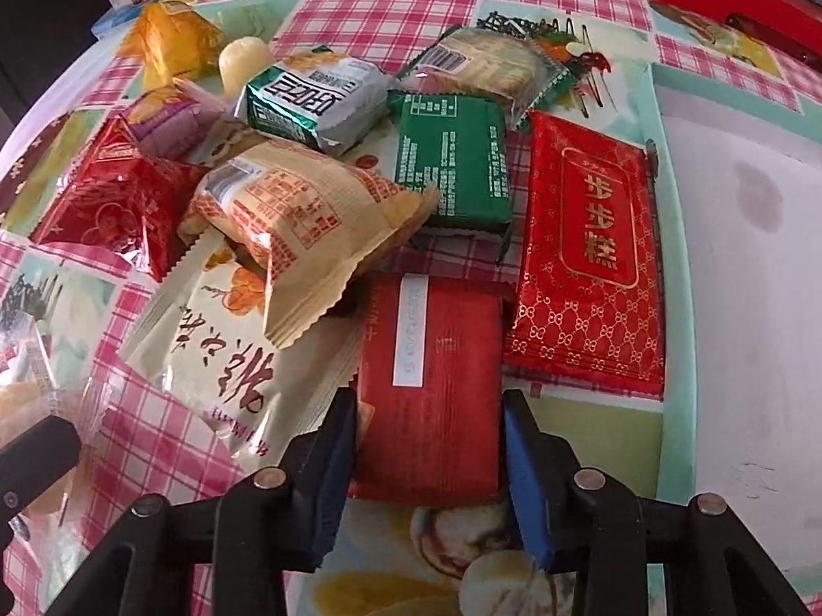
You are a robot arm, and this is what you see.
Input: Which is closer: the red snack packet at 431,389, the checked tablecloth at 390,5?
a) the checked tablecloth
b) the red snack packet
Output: b)
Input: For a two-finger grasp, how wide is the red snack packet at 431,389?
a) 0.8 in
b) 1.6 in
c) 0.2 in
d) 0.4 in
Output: b)
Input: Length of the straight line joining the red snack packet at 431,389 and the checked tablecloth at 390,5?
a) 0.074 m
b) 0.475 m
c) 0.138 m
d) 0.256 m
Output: d)
